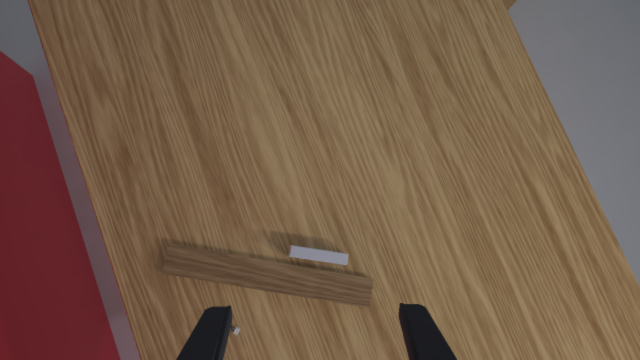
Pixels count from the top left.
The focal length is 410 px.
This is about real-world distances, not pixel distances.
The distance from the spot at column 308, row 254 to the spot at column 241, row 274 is 7.6 cm.
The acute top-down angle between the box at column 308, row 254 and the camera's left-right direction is 8°.
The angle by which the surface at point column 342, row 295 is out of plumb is 90°.
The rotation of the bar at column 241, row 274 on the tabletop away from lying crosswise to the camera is 10°.
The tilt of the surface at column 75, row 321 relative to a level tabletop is 90°.
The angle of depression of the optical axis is 77°.
